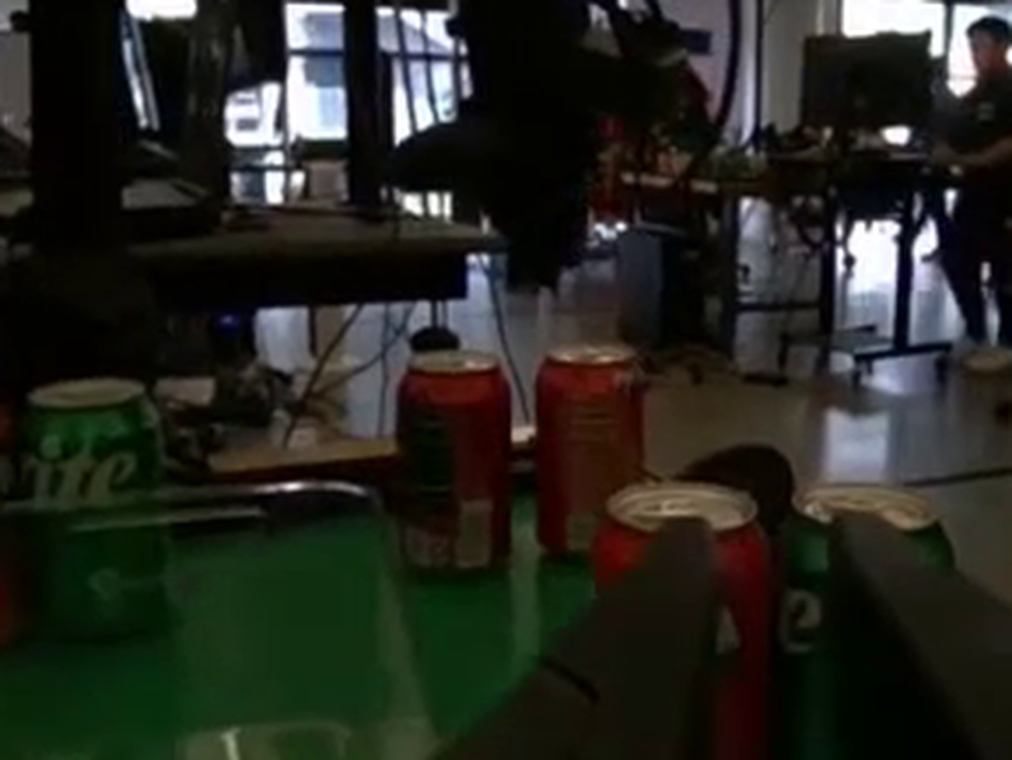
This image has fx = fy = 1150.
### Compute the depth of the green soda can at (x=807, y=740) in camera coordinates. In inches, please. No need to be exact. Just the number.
16

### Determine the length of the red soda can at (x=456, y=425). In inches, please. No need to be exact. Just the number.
5

